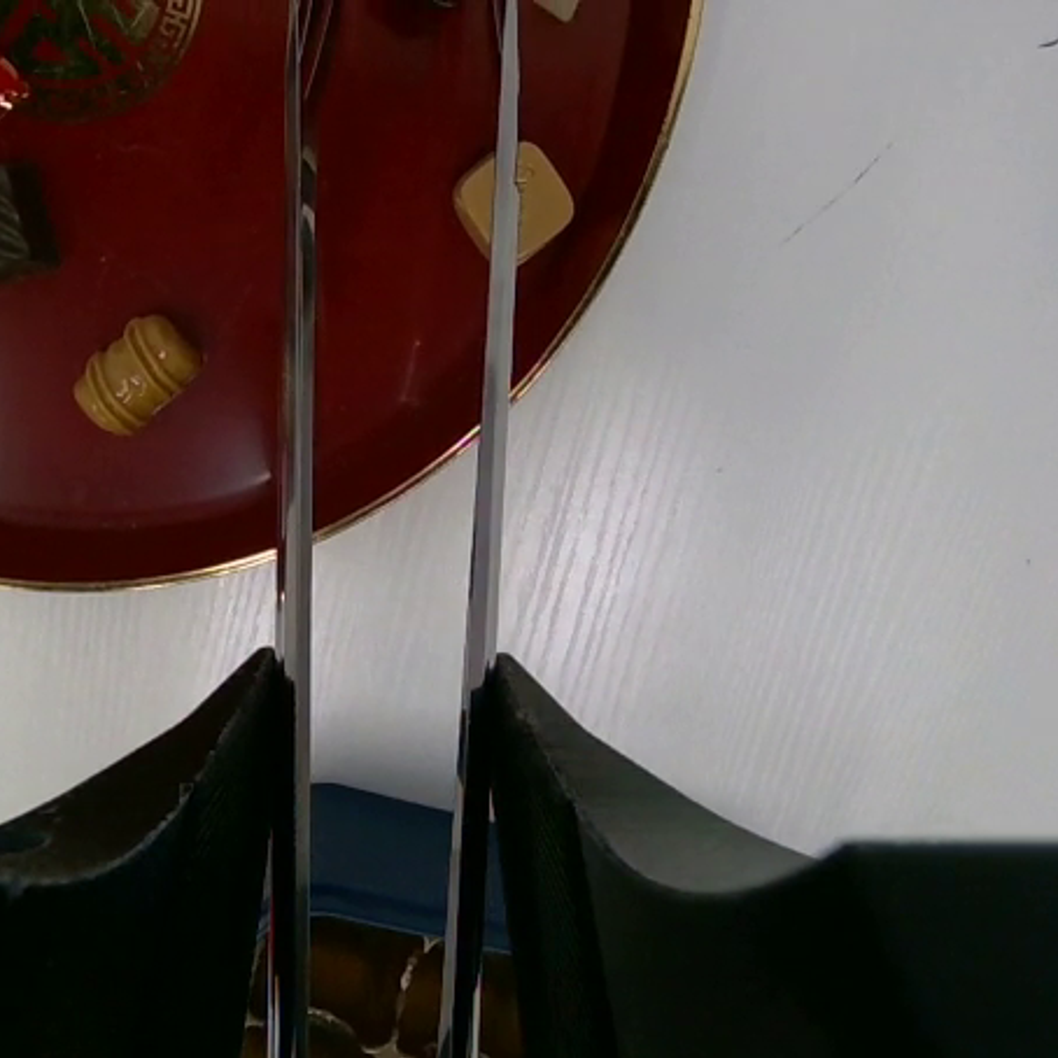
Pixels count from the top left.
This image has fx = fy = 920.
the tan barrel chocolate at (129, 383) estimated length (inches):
1.2
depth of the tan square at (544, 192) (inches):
8.9
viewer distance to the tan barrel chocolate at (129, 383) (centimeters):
23.0
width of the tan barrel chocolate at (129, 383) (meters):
0.019
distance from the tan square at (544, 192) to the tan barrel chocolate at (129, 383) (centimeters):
11.4
